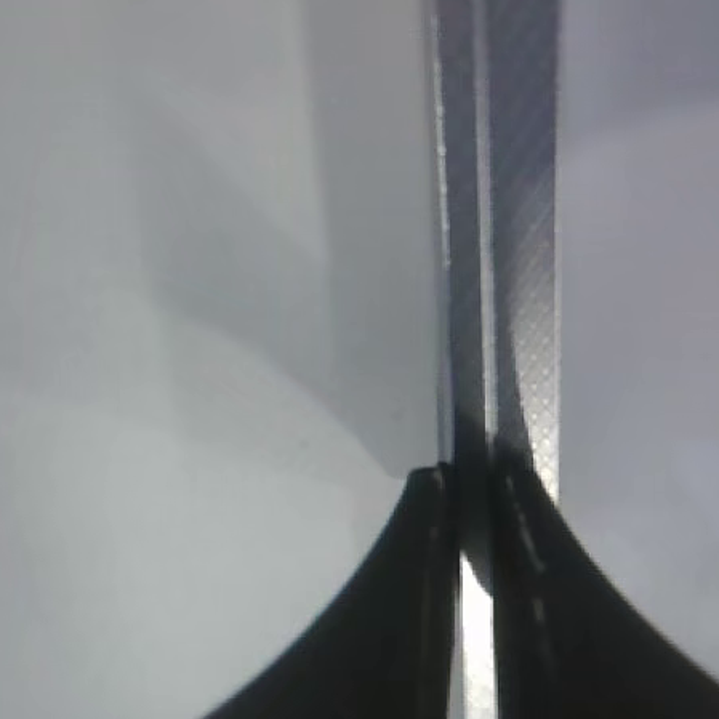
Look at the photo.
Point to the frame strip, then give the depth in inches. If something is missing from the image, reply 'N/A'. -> <524, 204>, 4.1 inches
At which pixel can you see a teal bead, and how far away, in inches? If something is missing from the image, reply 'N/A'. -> N/A
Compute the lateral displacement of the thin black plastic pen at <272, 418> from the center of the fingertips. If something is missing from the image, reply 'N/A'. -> N/A
